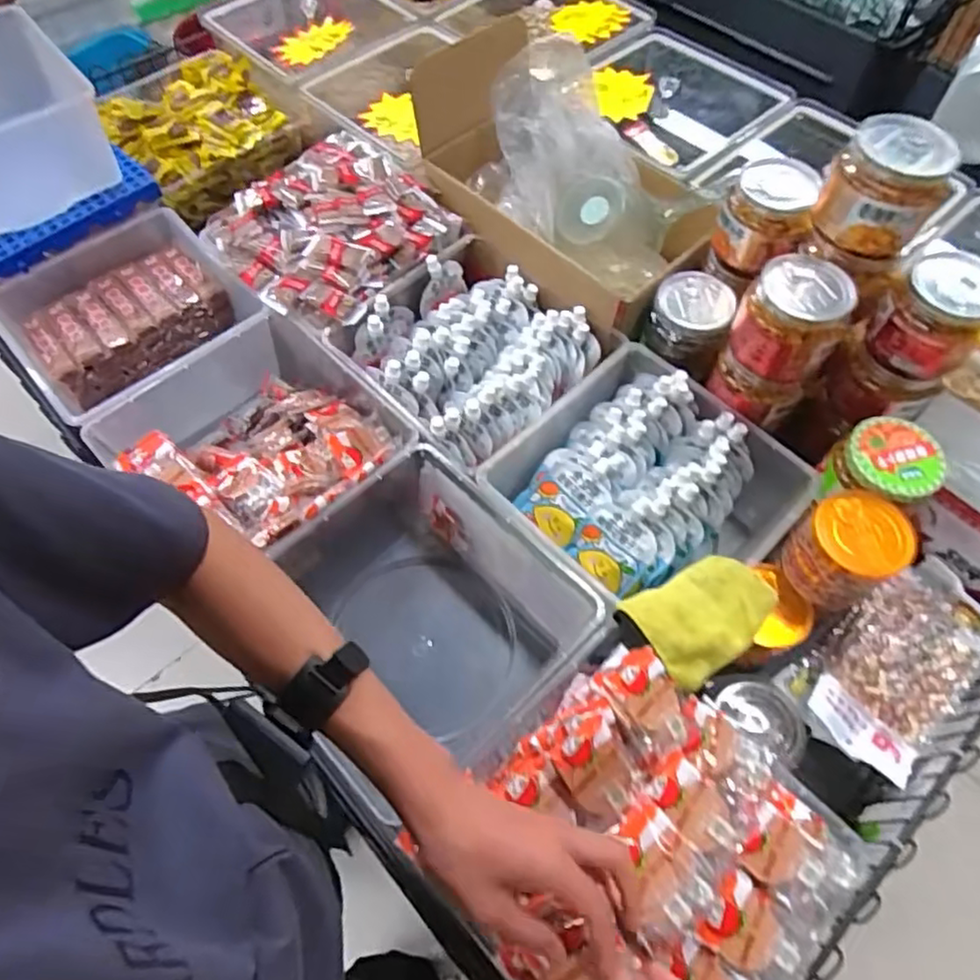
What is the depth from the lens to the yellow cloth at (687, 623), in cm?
66.0
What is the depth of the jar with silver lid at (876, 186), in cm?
68.3
